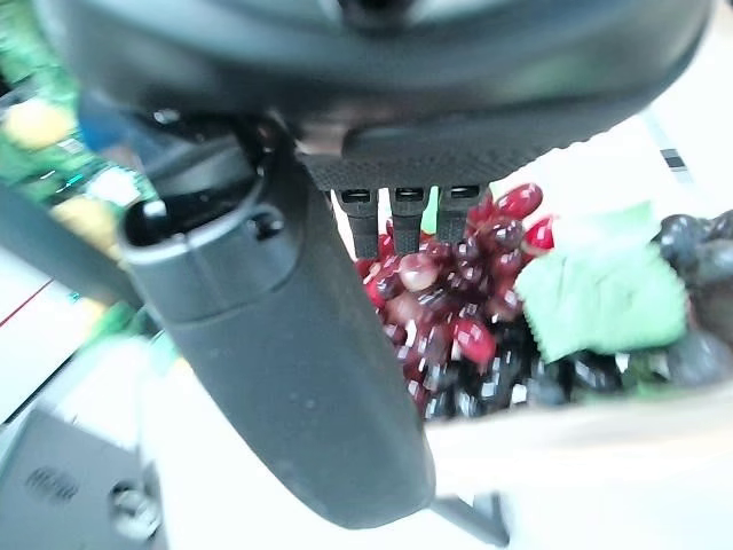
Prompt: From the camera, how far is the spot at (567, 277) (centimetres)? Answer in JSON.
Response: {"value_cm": 17.7}

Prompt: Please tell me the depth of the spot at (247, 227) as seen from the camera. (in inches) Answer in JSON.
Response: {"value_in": 1.9}

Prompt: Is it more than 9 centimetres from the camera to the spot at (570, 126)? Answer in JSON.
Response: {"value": false}

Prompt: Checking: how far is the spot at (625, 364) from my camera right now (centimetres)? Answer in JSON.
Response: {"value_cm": 16.5}

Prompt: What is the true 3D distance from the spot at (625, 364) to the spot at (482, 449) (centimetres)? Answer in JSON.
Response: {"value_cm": 8.2}

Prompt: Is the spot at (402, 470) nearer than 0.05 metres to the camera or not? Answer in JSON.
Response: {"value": false}

